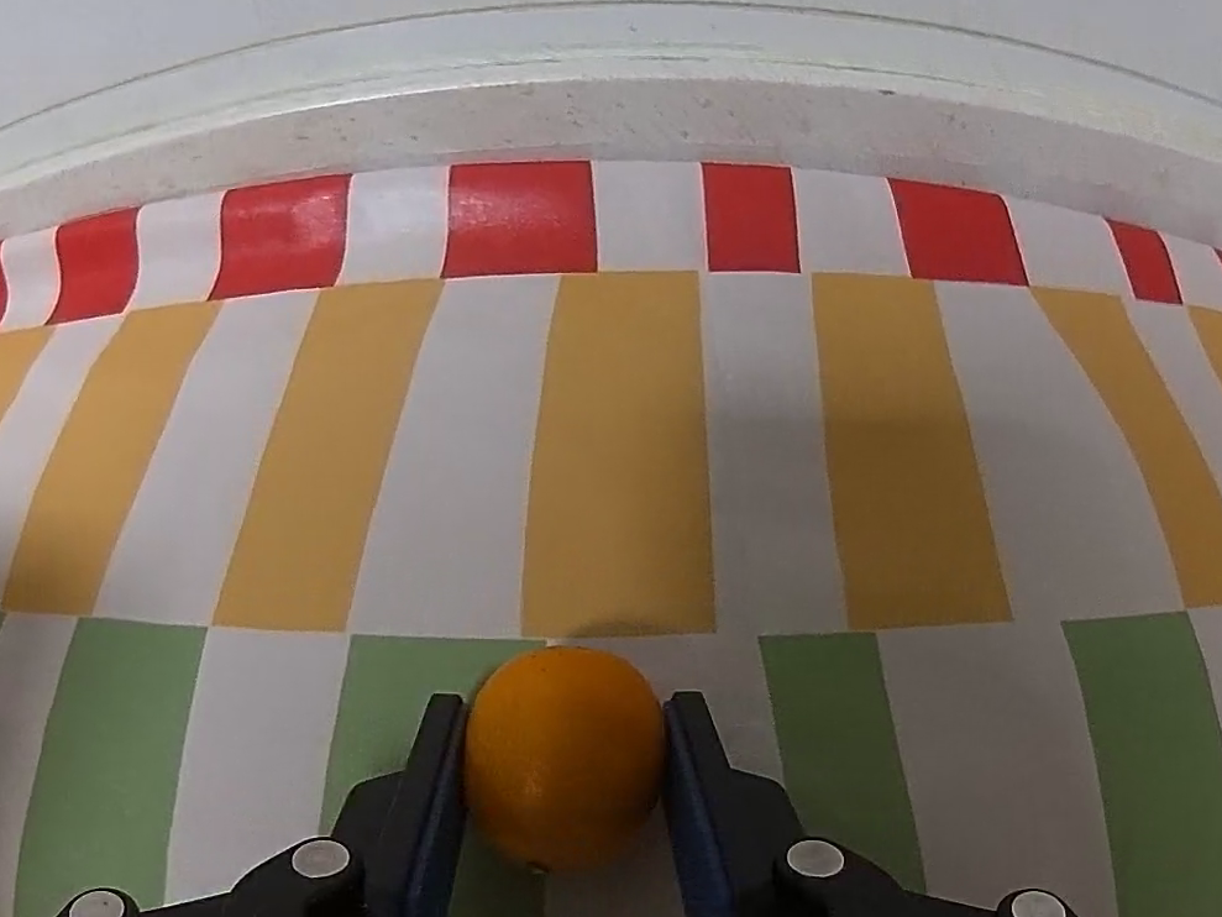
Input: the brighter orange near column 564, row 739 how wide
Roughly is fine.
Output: 0.03 metres
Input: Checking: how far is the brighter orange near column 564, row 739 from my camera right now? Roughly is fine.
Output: 0.10 metres
